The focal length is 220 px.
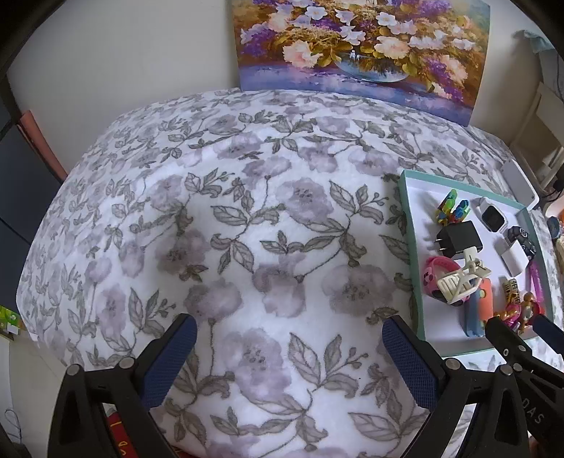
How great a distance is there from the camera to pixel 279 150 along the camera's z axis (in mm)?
334

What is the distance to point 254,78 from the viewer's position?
0.45 meters

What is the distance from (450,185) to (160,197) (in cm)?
43.4

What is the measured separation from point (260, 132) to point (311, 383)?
0.36 meters

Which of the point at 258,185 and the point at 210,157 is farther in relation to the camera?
the point at 210,157

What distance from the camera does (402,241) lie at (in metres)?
0.24

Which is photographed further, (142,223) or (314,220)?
(142,223)

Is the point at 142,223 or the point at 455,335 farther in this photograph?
the point at 142,223

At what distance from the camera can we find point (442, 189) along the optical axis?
264 millimetres

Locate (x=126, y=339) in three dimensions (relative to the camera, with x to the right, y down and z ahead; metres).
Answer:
(-0.189, 0.126, 0.195)

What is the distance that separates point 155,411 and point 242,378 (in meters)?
0.12

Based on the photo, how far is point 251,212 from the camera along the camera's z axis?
274 mm

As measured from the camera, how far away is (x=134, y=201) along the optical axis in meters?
0.31

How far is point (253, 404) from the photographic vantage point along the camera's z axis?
15.8cm

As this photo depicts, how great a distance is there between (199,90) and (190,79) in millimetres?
47

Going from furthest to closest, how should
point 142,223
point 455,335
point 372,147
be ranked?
point 372,147 → point 142,223 → point 455,335

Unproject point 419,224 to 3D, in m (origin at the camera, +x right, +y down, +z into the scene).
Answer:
(0.175, -0.009, 0.245)

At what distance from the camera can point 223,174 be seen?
31.6cm

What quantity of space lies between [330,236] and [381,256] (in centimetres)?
6.3

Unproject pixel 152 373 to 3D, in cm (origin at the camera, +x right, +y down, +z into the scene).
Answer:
(-4.9, 5.2, 5.9)

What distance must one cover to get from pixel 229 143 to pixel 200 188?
0.10m

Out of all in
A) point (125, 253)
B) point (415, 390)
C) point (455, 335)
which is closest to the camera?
point (415, 390)

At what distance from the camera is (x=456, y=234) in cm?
20.5
